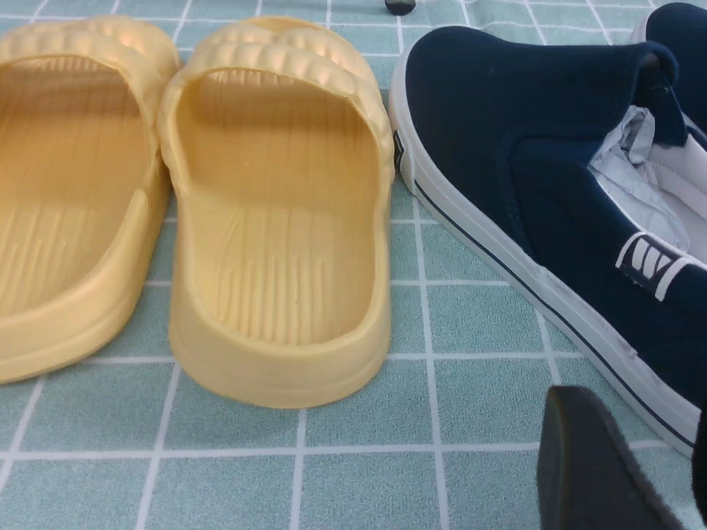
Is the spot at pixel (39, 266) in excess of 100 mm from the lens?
Yes.
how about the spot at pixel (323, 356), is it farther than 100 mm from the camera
Yes.
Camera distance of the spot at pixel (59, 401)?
Approx. 240 mm.
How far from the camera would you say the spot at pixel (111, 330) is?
Approx. 244 mm.
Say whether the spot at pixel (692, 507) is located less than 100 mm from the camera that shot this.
No.
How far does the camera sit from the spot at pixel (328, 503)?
Approx. 213 mm.
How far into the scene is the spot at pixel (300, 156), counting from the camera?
Approx. 318 mm.
